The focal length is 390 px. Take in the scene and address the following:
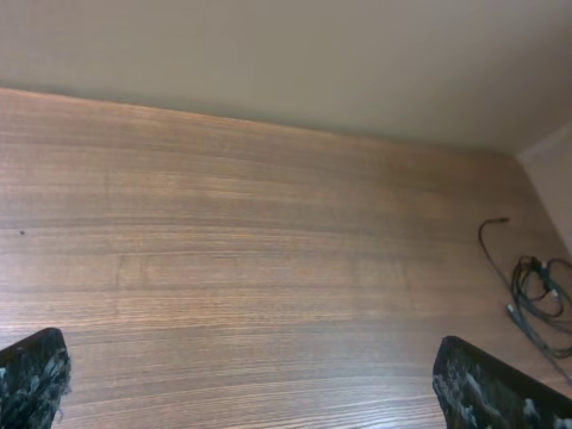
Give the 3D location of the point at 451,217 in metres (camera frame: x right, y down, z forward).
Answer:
(0.339, 0.006, 0.823)

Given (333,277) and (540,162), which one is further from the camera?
(540,162)

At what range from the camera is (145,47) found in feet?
1.881

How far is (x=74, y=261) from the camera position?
493mm

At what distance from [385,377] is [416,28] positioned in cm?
54.8

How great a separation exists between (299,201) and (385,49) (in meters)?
0.294

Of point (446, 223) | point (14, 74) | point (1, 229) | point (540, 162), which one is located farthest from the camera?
point (540, 162)

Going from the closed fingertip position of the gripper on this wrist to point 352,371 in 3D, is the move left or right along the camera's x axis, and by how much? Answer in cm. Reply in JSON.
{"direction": "right", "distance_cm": 10.4}

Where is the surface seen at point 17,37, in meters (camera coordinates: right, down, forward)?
(-0.383, -0.253, 0.519)

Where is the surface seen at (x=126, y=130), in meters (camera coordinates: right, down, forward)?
(-0.264, -0.139, 0.622)

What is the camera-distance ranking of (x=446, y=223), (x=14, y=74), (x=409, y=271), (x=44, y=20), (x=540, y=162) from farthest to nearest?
(x=540, y=162) > (x=446, y=223) > (x=409, y=271) > (x=14, y=74) > (x=44, y=20)

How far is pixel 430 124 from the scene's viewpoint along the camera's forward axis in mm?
865

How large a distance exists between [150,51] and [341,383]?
571 millimetres

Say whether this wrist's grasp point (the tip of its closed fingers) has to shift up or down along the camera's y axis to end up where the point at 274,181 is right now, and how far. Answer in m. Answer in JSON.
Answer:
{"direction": "up", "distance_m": 0.092}

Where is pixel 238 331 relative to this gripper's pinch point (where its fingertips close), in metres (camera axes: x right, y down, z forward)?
(-0.058, 0.130, 0.441)

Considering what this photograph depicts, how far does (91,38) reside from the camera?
54.3 centimetres

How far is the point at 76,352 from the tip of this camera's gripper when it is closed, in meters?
0.448

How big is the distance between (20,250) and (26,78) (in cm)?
29.2

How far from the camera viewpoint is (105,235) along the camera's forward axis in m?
0.526

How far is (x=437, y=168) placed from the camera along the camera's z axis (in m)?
0.884

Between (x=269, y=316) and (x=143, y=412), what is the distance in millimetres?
207

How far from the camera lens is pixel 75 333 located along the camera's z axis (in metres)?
0.455

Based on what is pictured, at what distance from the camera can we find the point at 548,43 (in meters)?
0.710

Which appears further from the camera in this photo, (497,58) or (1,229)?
(497,58)

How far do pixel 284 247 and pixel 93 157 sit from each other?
330 mm

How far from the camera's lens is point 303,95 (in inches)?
28.52

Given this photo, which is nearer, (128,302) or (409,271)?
(128,302)
